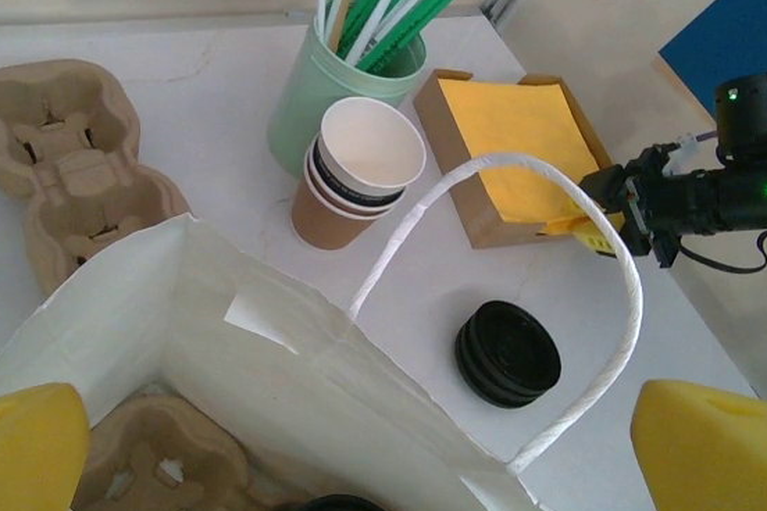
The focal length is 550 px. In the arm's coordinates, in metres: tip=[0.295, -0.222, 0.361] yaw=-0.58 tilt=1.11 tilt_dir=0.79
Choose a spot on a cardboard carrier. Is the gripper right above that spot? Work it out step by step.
Cardboard carrier: at (134, 479)
Spot straight below the gripper: below the image
Error right in the image ≈ -0.027 m
Error up in the image ≈ 0.036 m
Image right, in the arm's axes = (cos(yaw), sin(yaw)) = (cos(-0.58), sin(-0.58)) = (0.836, -0.548)
Image up, in the arm's axes = (-sin(yaw), cos(yaw)) = (0.548, 0.836)
Move = error right · image right + error up · image up = -0.027 · (0.836, -0.548) + 0.036 · (0.548, 0.836) = (-0.003, 0.045) m
Goal = tip + move = (0.295, -0.222) + (-0.003, 0.045) = (0.292, -0.177) m
Length of the move = √((-0.003)² + 0.045²) = 0.045 m
Lined up (within 0.02 m)? 0.045 ≥ 0.02, so no
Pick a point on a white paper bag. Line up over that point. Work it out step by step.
White paper bag: at (252, 361)
Spot straight below the gripper: below the image
Error right in the image ≈ 0.012 m
Error up in the image ≈ 0.067 m
Image right, in the arm's axes = (cos(yaw), sin(yaw)) = (cos(-0.58), sin(-0.58)) = (0.836, -0.548)
Image up, in the arm's axes = (-sin(yaw), cos(yaw)) = (0.548, 0.836)
Move = error right · image right + error up · image up = 0.012 · (0.836, -0.548) + 0.067 · (0.548, 0.836) = (0.047, 0.049) m
Goal = tip + move = (0.295, -0.222) + (0.047, 0.049) = (0.342, -0.173) m
Length of the move = √(0.047² + 0.049²) = 0.068 m
Lined up before moving (within 0.02 m)? 0.068 ≥ 0.02, so no
